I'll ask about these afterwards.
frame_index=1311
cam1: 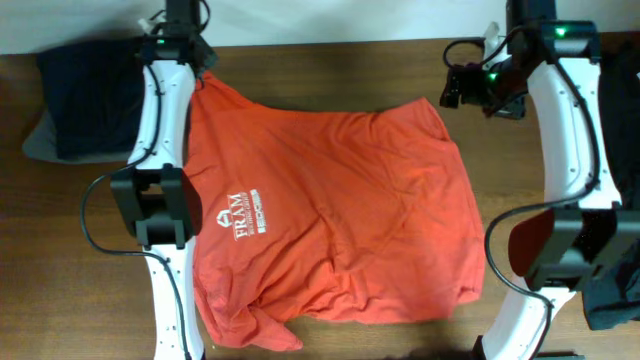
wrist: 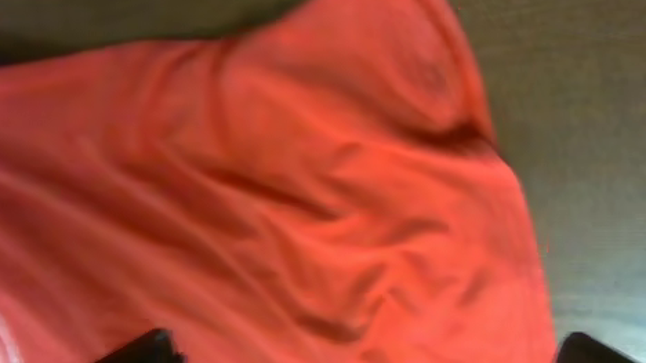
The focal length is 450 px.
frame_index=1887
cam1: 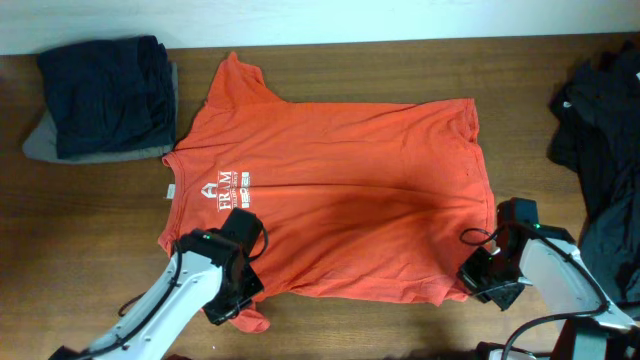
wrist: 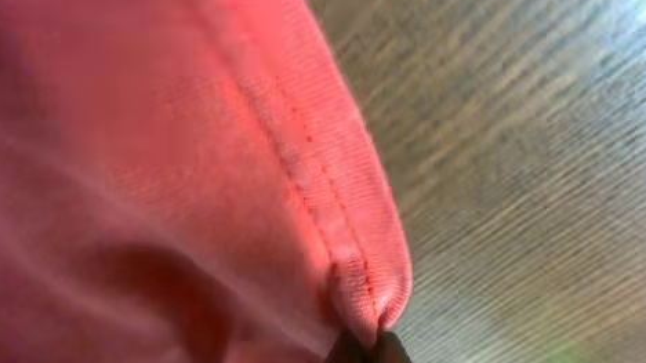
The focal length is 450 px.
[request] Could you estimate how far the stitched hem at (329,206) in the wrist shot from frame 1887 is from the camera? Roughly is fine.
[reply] Close to 82 millimeters.
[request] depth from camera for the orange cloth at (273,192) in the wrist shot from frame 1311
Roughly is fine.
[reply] Depth: 312 millimeters.
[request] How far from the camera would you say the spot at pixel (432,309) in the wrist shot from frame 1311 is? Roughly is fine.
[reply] 288 millimeters or so.
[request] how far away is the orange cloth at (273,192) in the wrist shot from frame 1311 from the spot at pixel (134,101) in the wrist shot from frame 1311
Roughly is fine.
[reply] That's roughly 121 millimeters.
